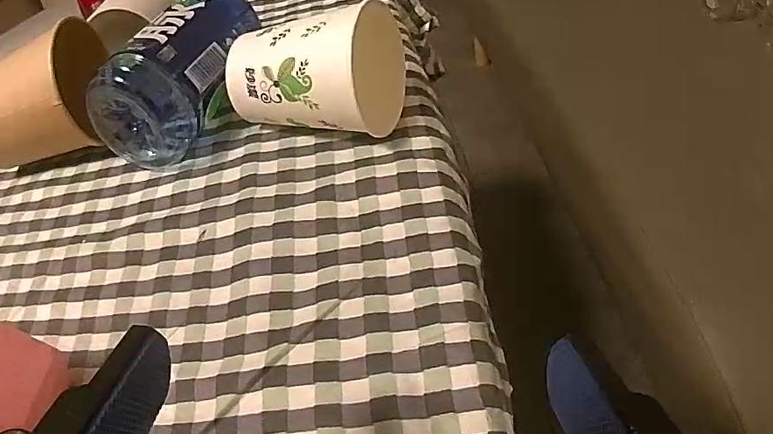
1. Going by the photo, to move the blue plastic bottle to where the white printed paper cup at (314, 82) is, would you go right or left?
right
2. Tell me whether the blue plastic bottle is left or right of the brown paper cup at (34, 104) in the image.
right
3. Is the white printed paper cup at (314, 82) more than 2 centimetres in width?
Yes.
